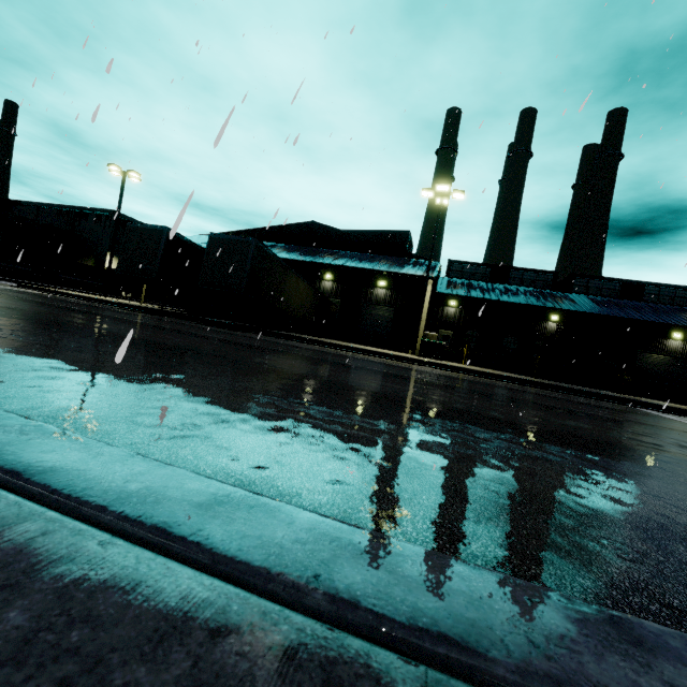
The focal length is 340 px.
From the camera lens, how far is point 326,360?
9633 mm

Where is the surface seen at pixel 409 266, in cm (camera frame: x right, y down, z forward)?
(504, -585, 2620)

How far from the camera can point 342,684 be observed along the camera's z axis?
539mm

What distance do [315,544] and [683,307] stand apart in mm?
41063

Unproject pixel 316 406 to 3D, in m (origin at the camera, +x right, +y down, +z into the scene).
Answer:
(-0.29, 0.67, 3.64)

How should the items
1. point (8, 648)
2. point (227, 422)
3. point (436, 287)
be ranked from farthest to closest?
point (436, 287) → point (227, 422) → point (8, 648)

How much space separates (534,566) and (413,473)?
33.9 inches

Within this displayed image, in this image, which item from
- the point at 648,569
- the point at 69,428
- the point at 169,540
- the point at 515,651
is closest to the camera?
the point at 515,651

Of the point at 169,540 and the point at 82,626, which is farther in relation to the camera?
the point at 169,540

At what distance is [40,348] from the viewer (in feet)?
13.4

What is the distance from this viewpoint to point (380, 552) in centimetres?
85

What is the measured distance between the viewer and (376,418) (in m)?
3.60

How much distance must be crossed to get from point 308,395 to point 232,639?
11.7 feet

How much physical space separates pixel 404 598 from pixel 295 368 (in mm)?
5864

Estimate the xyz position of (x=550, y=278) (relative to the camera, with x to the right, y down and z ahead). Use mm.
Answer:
(21149, -6647, 35156)

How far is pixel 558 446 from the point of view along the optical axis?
385cm

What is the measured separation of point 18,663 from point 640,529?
2709mm

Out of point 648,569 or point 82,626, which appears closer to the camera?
point 82,626

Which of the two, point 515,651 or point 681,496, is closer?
point 515,651

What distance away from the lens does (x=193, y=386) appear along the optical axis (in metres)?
3.52

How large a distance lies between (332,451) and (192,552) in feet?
5.45

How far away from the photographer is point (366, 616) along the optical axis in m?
0.65

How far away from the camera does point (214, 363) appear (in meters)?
5.34
